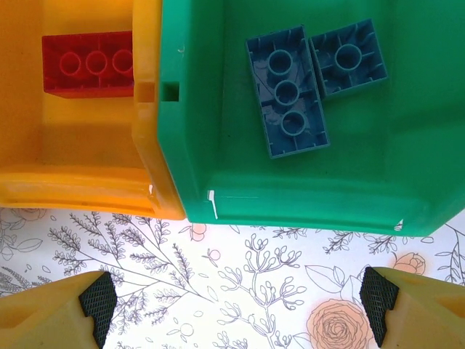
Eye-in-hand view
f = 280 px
(1) Measure the sideways offset of the red brick at x=88, y=63 from the jaws. [mm]
Solution: 83 left
(2) How far should you strafe to line up with the green plastic bin at x=290, y=196 (mm)?
Solution: 25 right
(3) How far is the red brick at x=88, y=63 in front of your fingers, counting only the gripper's forward direction (mm)? Digits only.
Solution: 102
(4) fingertips to the green plastic bin at x=290, y=196, forward component along the gripper's axis only (mm)? Digits only.
Solution: 44
